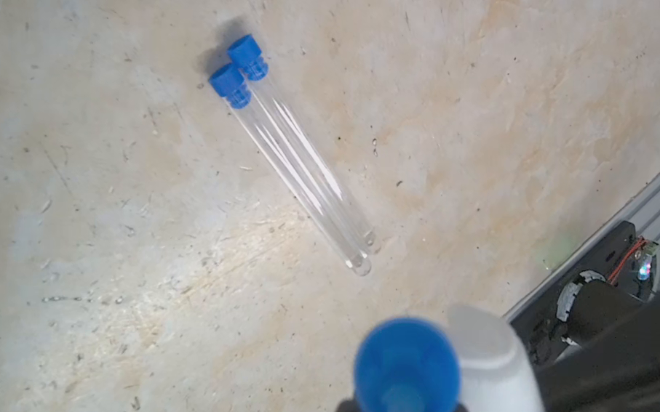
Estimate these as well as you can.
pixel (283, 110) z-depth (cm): 28.5
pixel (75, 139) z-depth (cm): 24.3
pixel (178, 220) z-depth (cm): 27.8
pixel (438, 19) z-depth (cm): 31.5
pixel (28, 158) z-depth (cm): 23.7
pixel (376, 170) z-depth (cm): 32.7
